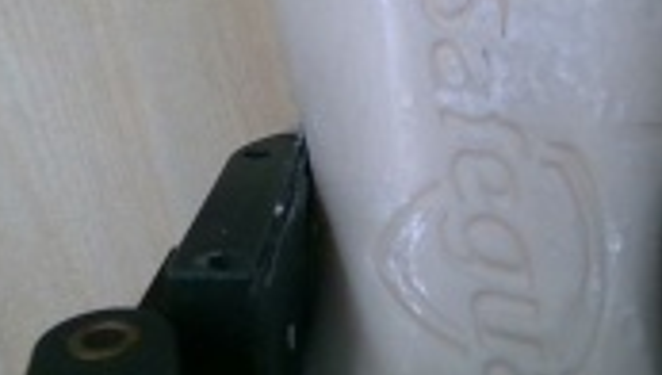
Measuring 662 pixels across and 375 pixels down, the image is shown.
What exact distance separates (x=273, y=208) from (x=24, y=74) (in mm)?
125

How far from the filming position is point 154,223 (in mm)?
177

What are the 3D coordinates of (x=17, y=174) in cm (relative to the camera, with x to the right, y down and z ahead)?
(-6.5, -0.3, 18.1)

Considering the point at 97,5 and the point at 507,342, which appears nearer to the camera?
the point at 507,342

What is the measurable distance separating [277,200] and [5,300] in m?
0.116

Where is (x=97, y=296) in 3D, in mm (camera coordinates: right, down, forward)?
(-47, 22, 175)

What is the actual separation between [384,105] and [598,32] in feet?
0.067

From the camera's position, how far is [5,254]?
0.178 meters

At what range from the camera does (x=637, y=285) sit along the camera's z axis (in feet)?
0.237

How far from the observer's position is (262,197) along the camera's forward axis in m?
0.081

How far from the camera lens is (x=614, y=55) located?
0.072m

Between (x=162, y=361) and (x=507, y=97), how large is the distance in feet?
0.117

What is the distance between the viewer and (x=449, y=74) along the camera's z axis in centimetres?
7.3

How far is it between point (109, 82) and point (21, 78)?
0.019 m

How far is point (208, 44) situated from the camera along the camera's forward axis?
18.3 centimetres

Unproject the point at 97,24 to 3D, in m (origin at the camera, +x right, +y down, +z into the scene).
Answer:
(-0.051, -0.036, 0.185)

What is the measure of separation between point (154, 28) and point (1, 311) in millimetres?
66

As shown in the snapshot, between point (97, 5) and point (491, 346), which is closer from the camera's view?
point (491, 346)

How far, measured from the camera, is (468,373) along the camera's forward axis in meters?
0.070

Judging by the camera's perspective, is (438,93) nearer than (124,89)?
Yes

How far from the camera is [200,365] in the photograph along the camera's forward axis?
0.071 meters
